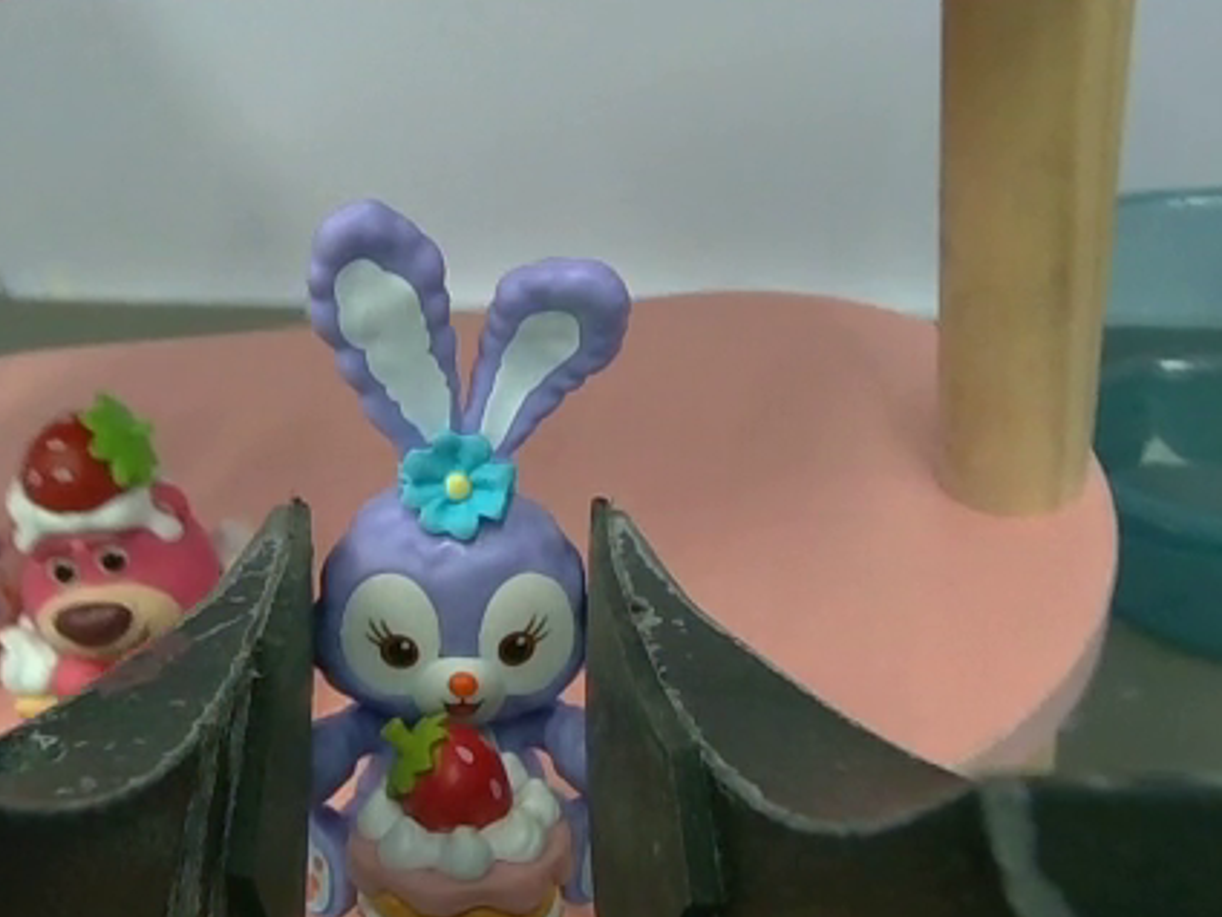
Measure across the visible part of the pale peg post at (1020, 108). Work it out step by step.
Real size ≈ 2.9 cm
Edges: (943, 101), (1121, 119)
Apparent size = √((1121 − 943)² + (119 − 101)²) = 179 px
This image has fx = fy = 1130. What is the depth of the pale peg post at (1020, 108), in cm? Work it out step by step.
Distance from the camera = focal length × real size ÷ apparent size = 1130 × 2.9 ÷ 179 = 18.3 cm
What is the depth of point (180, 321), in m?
0.842
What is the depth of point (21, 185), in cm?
88.2
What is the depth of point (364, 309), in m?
0.126
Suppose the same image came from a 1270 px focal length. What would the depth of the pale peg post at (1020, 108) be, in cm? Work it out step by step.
Distance from the camera = focal length × real size ÷ apparent size = 1270 × 2.9 ÷ 179 = 20.6 cm
